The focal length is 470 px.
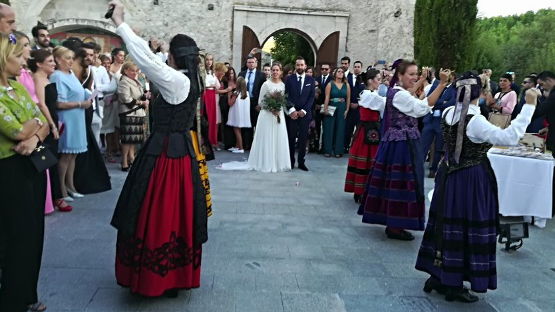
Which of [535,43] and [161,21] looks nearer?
[161,21]

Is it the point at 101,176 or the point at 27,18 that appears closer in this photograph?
the point at 101,176

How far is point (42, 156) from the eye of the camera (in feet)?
9.35

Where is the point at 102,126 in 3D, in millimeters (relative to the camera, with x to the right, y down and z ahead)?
(-2975, -497, 7904)

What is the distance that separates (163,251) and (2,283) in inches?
37.6

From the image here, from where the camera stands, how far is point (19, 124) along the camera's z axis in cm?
269

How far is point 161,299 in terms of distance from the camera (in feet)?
11.0

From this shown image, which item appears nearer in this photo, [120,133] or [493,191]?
[493,191]

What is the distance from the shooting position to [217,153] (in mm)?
9894

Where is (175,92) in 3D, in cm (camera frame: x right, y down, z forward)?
(-68, -42, 309)

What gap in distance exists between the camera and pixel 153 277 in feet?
10.1

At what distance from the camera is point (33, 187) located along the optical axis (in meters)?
2.88

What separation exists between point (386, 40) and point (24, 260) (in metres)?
14.7

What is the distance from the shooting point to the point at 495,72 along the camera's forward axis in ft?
77.0

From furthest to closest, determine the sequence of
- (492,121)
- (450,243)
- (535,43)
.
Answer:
(535,43) → (492,121) → (450,243)

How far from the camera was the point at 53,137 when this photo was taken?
16.7 ft

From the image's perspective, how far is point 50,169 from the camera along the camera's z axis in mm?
5502

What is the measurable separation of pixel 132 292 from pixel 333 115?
24.1 feet

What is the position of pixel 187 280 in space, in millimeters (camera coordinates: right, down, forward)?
(-625, 863, 3232)

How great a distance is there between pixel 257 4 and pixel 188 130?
12887 mm

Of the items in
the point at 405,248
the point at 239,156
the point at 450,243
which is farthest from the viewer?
the point at 239,156

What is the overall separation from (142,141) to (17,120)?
493cm

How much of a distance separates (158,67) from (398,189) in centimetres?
298
